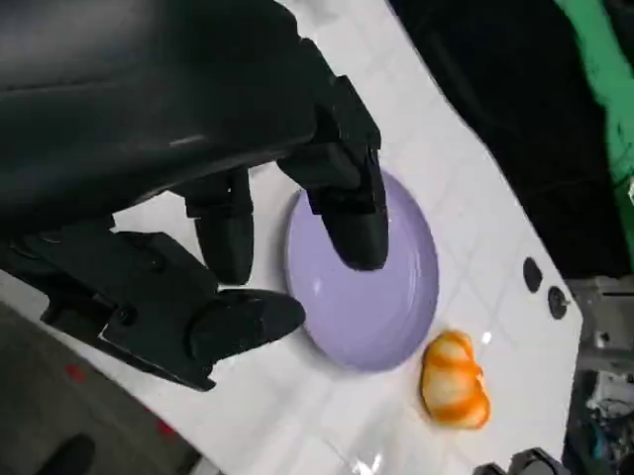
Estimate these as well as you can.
Input: So how far is the surface at x=498, y=447 from the surface at x=560, y=16? A rough figure will do. Spell it out.
Output: sixty-eight centimetres
Input: Which one is less deep in the scene, the surface at x=125, y=217 or the surface at x=306, y=440?
Output: the surface at x=125, y=217
Input: Between the surface at x=560, y=16 and the surface at x=498, y=447, which is nearer the lens?
Output: the surface at x=498, y=447
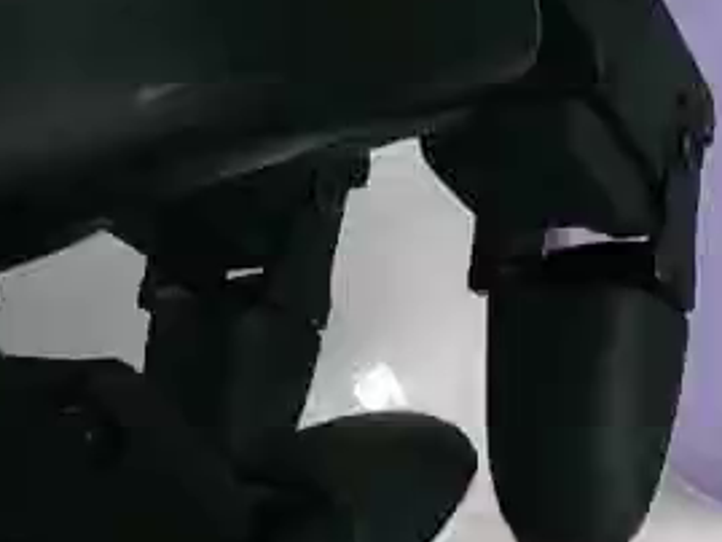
Input: So how far is the surface at x=347, y=406 from the surface at x=417, y=323? A rough figure will do. Spell it out.
Output: three centimetres
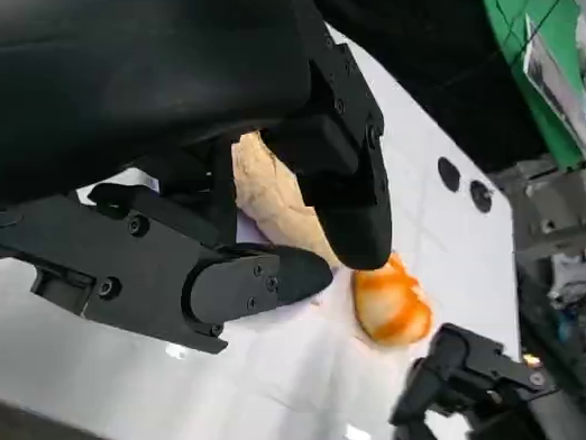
Input: So how far is the surface at x=440, y=192 from the surface at x=454, y=21? A rough figure will do. Spell it out.
Output: thirty-eight centimetres
